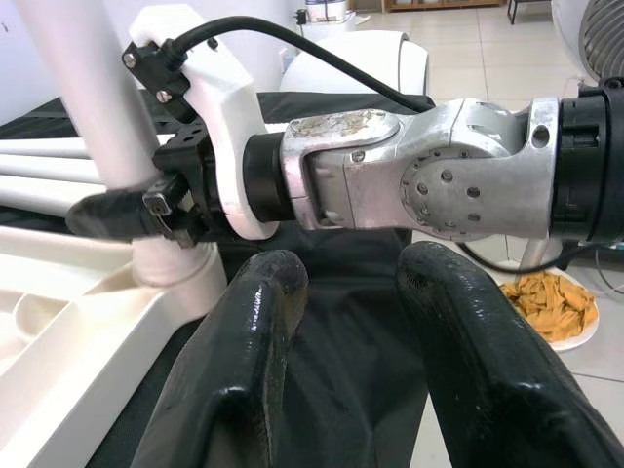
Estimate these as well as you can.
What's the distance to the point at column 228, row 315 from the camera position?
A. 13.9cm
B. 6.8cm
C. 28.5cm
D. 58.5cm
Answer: B
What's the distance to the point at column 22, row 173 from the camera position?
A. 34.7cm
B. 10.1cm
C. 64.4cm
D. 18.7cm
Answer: A
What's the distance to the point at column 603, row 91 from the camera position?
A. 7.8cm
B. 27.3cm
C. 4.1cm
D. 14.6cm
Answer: D
